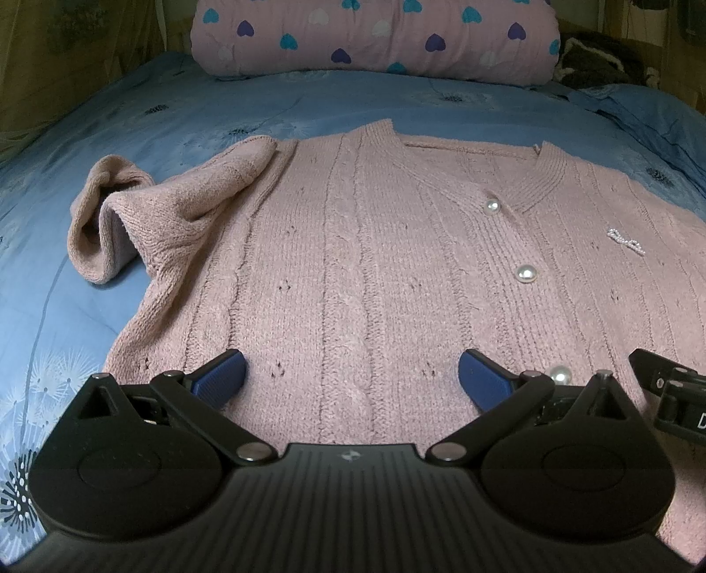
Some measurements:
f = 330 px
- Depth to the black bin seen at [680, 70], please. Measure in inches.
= Can't see any black bin.
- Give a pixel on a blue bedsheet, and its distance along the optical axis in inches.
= [185, 115], 18.7 inches
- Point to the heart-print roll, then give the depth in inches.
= [375, 39], 21.6 inches
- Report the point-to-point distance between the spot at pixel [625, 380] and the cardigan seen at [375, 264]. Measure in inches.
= 6.2
